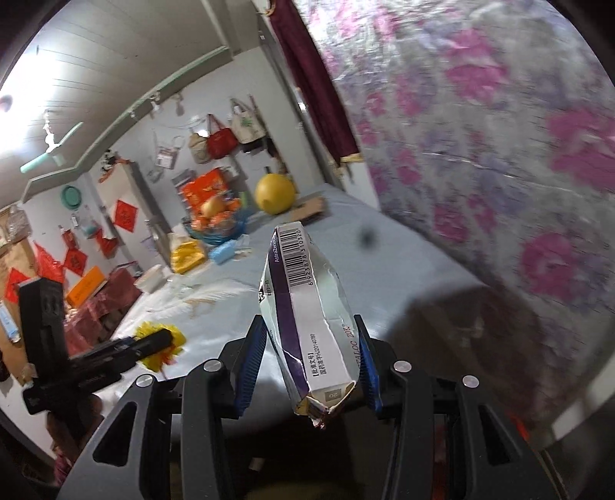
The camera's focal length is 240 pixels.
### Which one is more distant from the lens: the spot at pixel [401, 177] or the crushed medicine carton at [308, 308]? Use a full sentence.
Of the spot at pixel [401, 177] and the crushed medicine carton at [308, 308], the more remote from the camera is the spot at pixel [401, 177].

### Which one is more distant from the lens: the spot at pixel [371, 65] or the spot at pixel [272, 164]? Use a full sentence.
Of the spot at pixel [371, 65] and the spot at pixel [272, 164], the more remote from the camera is the spot at pixel [272, 164].

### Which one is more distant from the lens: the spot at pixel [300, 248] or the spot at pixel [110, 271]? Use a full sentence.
Of the spot at pixel [300, 248] and the spot at pixel [110, 271], the more remote from the camera is the spot at pixel [110, 271].

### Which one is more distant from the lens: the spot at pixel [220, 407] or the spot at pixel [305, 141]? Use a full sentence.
Of the spot at pixel [220, 407] and the spot at pixel [305, 141], the more remote from the camera is the spot at pixel [305, 141].

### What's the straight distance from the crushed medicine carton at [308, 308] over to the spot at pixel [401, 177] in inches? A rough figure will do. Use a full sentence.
From the crushed medicine carton at [308, 308] to the spot at pixel [401, 177] it is 23 inches.

